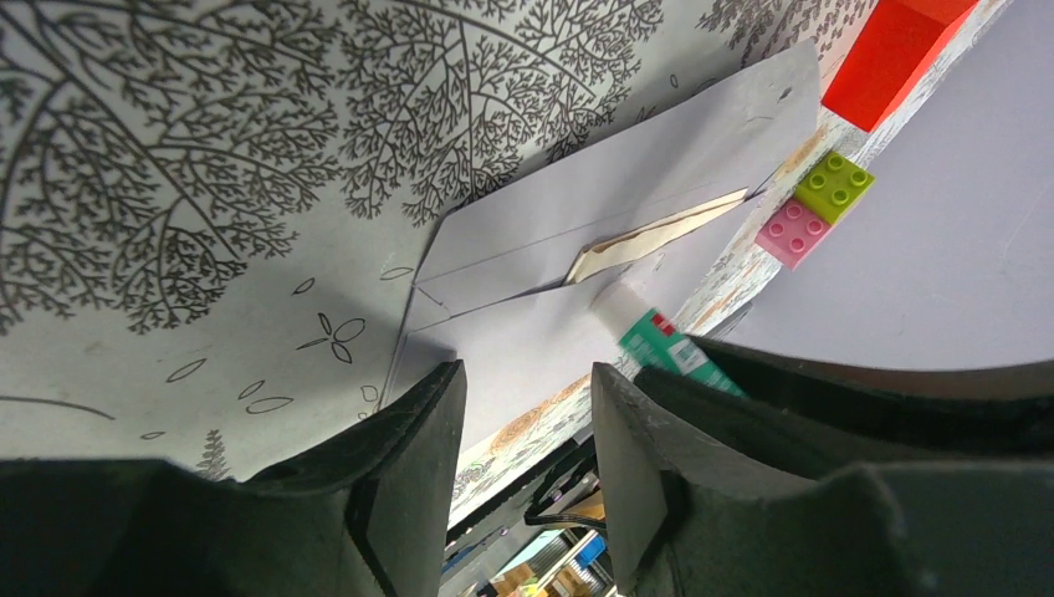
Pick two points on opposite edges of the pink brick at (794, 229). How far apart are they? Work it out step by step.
Actual span ≈ 3.5 cm
Endpoints: (774, 255), (809, 212)
Span in the image = √((809 − 774)² + (255 − 212)²) = 55 px
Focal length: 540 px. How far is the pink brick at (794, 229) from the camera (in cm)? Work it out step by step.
Distance from the camera = focal length × actual span / span in the image = 540 × 3.5 / 55 = 34.4 cm
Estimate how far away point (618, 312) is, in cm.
19.3
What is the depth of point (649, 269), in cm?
21.9
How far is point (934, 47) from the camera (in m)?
0.193
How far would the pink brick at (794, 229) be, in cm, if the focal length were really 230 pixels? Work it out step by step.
Distance from the camera = focal length × actual span / span in the image = 230 × 3.5 / 55 = 14.6 cm
